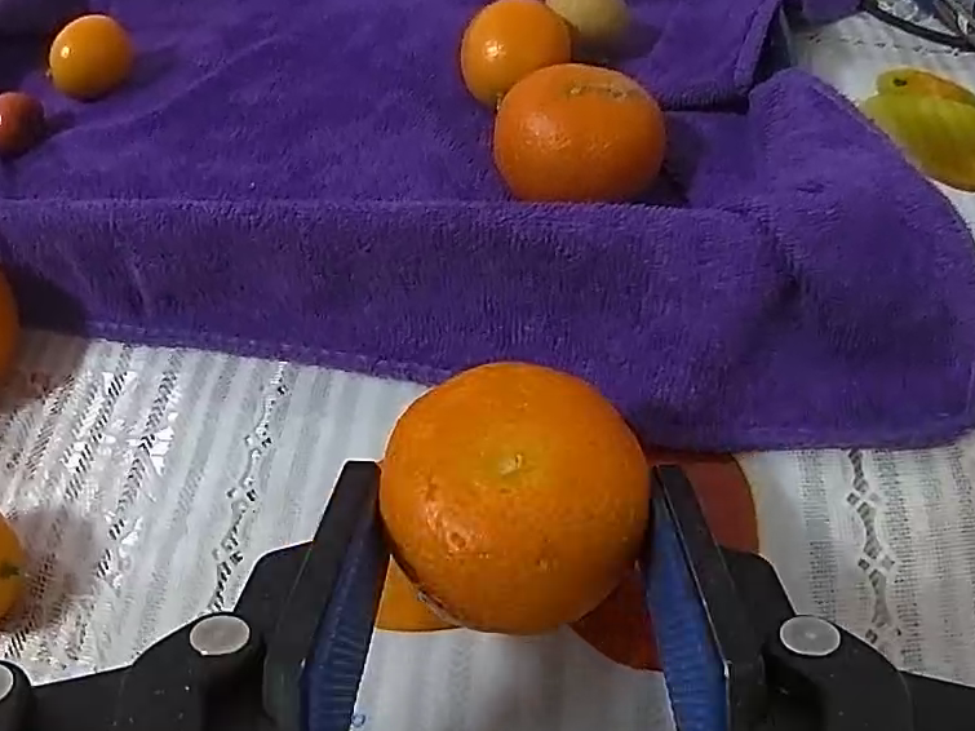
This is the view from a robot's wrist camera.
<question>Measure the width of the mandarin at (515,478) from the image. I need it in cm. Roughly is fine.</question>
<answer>Around 4 centimetres.</answer>
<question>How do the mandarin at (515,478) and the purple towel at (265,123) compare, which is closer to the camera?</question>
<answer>The mandarin.</answer>
